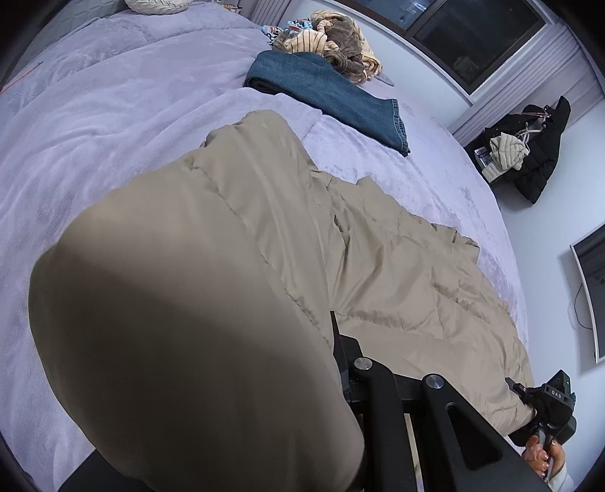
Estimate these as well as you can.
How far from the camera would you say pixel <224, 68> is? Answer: 345mm.
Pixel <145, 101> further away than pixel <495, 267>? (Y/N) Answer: N.
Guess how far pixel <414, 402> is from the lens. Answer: 61mm.
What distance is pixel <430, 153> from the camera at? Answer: 674mm.
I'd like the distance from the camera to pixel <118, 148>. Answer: 187mm.
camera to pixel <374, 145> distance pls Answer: 468mm.
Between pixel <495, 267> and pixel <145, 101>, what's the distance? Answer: 897mm.
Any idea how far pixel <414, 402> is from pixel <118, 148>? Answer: 337mm.
